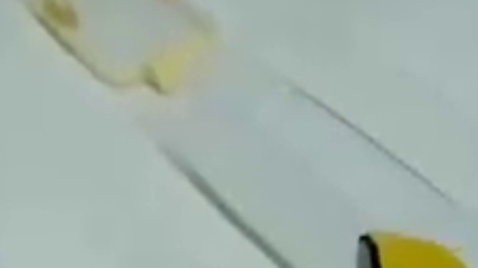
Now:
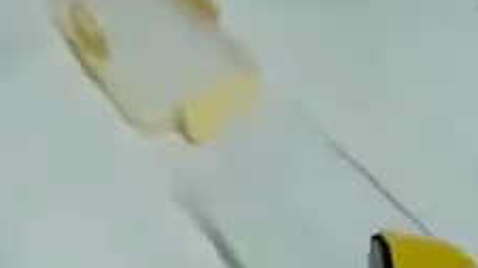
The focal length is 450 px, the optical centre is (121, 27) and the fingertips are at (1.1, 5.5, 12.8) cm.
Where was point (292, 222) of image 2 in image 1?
[266, 158]
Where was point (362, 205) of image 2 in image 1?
[335, 143]
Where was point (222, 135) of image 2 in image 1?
[190, 86]
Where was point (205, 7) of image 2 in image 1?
out of view
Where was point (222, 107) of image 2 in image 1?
[188, 62]
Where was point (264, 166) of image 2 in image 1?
[234, 111]
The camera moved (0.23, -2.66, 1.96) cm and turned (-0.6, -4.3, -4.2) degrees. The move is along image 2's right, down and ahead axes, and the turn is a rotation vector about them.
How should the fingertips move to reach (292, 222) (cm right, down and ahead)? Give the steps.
In image 1: (266, 158)
Lens distortion: too large to triangulate
Estimated depth ~ 21.9 cm
Right of the camera ~ 9.4 cm
Down from the camera ~ 10.7 cm
From the fingertips = (right, down, depth) - fingertips = (9.4, 10.7, 21.9) - (1.1, 5.5, 12.8) = (8.3, 5.2, 9.1) cm
Between the fingers? no
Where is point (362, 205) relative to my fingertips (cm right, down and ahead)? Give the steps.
In image 1: (335, 143)
Lens distortion: too large to triangulate
Estimated depth ~ 22.4 cm
Right of the camera ~ 14.2 cm
Down from the camera ~ 10.5 cm
From the fingertips = (right, down, depth) - fingertips = (14.2, 10.5, 22.4) - (1.1, 5.5, 12.8) = (13.1, 5.0, 9.6) cm
Between the fingers? no
